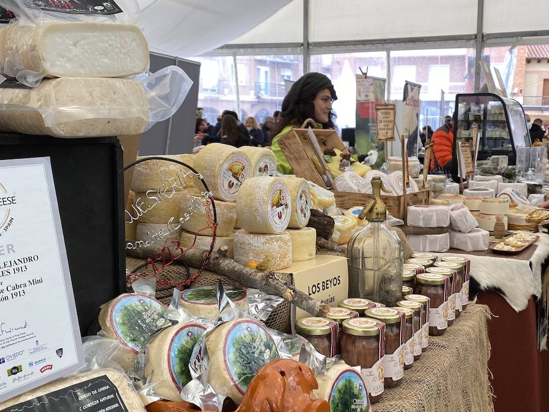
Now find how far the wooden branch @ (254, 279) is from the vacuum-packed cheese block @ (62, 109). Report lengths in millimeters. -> 474 mm
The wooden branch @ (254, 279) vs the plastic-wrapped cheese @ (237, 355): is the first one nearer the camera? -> no
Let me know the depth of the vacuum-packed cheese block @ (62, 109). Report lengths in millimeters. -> 986 mm
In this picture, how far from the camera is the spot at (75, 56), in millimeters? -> 1026 mm
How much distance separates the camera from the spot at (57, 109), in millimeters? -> 981 mm
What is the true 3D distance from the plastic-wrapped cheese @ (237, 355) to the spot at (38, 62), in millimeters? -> 487 mm
